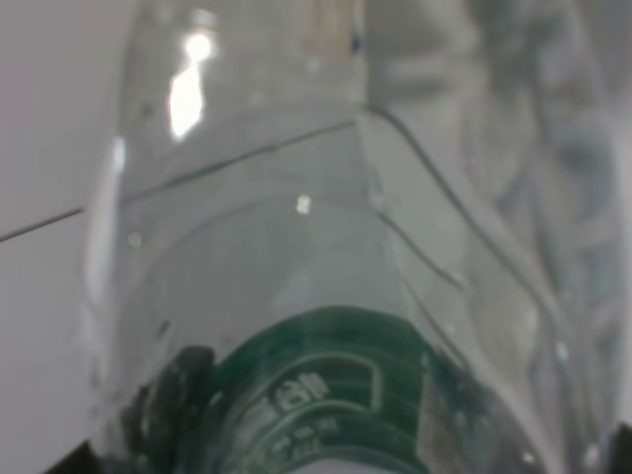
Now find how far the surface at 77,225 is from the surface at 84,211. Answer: ~0.009 m
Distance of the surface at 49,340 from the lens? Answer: ~0.352 m
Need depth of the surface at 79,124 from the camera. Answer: ~0.366 m
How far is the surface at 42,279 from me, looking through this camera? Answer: ~0.353 m
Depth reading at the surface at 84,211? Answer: ~0.366 m
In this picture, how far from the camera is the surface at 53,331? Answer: ~0.354 m
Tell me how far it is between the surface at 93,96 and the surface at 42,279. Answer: ~0.113 m
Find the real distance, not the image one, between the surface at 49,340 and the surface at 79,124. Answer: ~0.129 m
